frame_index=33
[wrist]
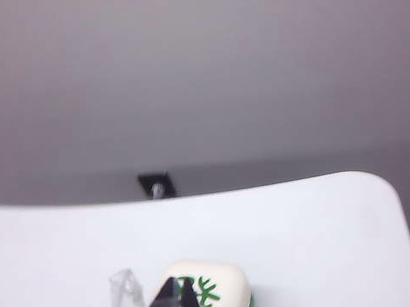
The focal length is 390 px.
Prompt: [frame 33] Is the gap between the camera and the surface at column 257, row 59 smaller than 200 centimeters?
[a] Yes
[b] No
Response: a

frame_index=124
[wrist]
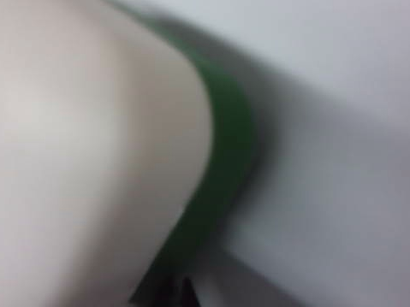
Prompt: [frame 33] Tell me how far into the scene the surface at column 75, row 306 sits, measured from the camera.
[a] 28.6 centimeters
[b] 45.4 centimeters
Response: b

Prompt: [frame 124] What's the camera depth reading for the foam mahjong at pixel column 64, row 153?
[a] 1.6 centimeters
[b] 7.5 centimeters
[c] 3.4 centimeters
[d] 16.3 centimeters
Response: b

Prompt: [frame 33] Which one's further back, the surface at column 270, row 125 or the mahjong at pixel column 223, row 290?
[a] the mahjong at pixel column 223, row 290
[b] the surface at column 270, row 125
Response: b

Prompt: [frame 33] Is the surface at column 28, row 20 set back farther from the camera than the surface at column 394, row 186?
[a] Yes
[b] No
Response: b

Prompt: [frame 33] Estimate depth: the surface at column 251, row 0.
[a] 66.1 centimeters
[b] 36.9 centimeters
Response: a

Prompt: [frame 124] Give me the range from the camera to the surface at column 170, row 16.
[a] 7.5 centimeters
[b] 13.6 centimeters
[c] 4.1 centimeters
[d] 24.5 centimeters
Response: b

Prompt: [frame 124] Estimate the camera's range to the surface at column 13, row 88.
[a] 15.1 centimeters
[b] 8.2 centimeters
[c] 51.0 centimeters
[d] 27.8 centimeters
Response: b

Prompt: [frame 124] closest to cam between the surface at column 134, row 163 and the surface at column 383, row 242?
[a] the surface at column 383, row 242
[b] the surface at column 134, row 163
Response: b

